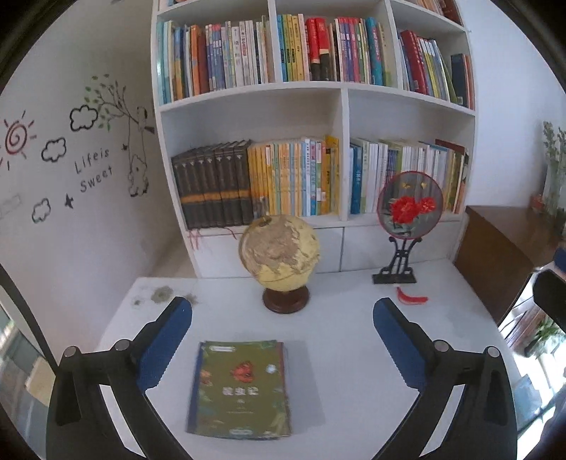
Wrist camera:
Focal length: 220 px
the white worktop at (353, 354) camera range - 446 mm.
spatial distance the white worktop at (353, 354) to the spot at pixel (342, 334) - 66 mm.
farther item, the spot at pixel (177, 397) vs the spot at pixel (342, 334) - The spot at pixel (342, 334).
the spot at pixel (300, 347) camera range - 483 mm.
